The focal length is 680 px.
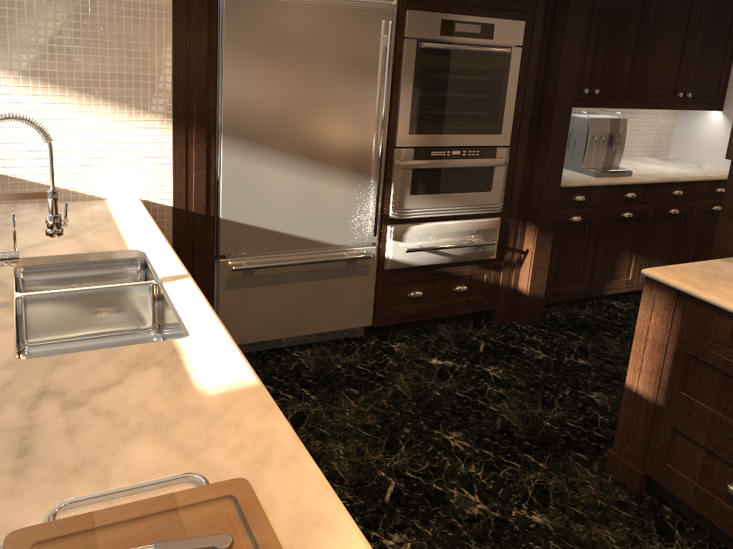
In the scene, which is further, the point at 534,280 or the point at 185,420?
the point at 534,280

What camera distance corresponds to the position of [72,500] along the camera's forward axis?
118cm

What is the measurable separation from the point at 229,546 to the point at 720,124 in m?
5.16

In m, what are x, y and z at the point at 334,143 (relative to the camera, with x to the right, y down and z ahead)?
(-0.16, -0.67, 3.41)

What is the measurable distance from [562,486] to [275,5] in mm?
2428

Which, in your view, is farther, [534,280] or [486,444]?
[534,280]

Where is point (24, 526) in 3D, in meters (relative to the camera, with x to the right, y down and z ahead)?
(-0.55, 0.40, 1.13)

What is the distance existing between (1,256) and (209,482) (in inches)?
41.0

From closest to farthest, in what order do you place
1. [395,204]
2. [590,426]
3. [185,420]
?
[185,420]
[590,426]
[395,204]

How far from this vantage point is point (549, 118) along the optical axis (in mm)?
3885

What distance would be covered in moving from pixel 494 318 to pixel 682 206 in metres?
1.67

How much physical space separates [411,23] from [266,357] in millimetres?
1908

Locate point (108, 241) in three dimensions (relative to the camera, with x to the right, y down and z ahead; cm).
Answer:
(-94, -12, 249)

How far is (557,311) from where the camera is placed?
4.59 meters

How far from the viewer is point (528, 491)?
278 cm

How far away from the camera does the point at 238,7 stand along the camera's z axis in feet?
9.76

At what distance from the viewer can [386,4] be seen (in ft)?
10.8

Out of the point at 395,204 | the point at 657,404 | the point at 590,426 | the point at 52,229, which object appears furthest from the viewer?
the point at 395,204

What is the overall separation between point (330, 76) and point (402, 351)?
1568 mm

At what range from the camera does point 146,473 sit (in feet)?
4.19

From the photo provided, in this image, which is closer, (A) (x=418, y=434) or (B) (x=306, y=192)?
(A) (x=418, y=434)

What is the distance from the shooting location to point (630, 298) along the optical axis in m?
4.92

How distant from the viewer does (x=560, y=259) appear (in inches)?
173
